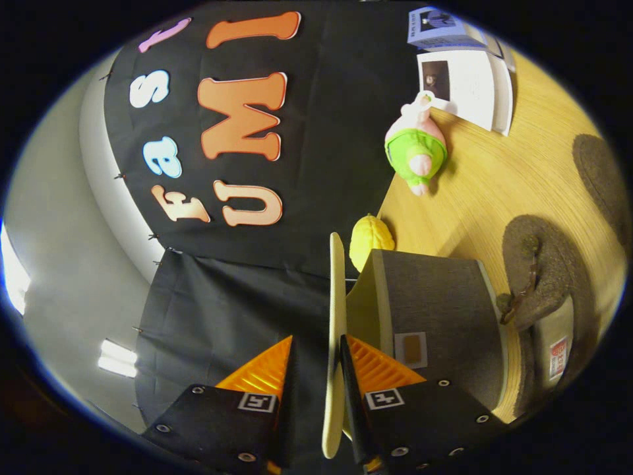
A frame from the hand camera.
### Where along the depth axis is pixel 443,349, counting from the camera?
Around 14.3 centimetres.

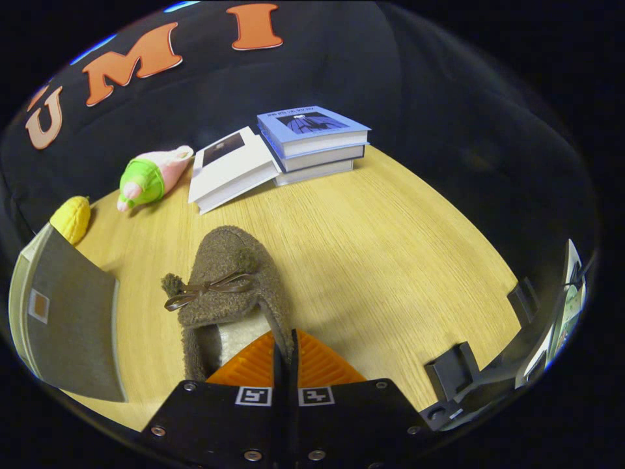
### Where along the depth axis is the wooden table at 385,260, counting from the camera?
Around 25.4 centimetres.

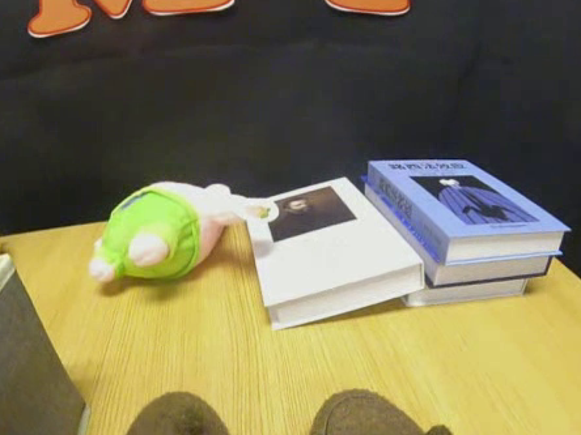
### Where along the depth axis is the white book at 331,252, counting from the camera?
Around 45.8 centimetres.

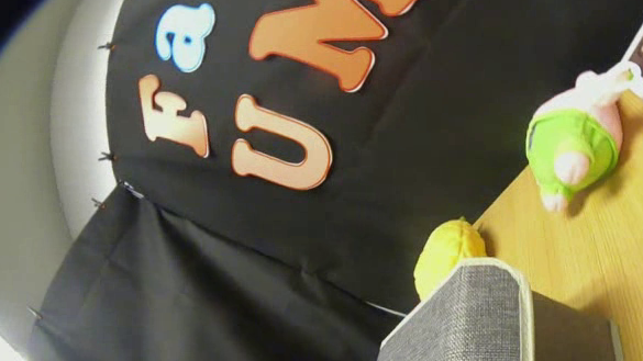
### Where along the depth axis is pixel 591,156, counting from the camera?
Around 30.1 centimetres.

